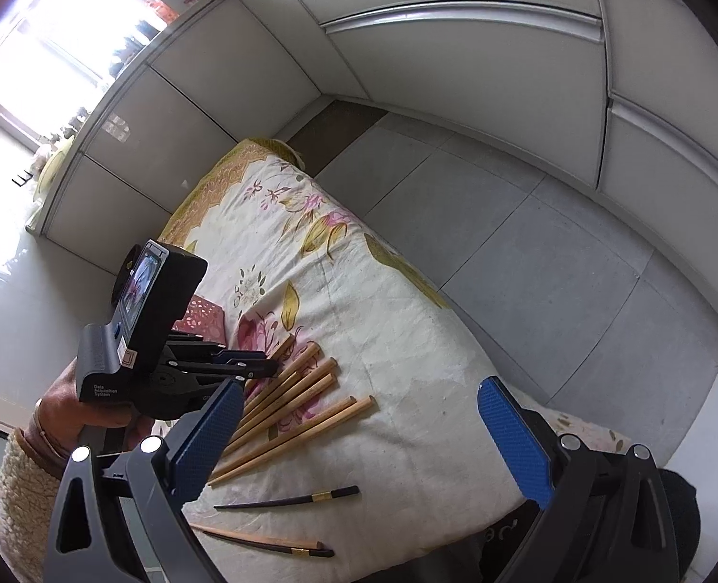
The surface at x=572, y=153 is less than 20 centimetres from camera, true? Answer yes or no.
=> no
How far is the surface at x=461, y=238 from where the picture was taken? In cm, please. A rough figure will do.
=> It's about 58 centimetres away.
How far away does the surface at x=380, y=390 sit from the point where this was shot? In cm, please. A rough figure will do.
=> Somewhere near 21 centimetres.
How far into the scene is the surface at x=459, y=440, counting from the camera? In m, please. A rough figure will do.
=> That's 0.17 metres.
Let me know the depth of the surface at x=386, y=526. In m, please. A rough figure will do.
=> About 0.16 metres from the camera.
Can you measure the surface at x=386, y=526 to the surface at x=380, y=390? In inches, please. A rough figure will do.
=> ~4 inches
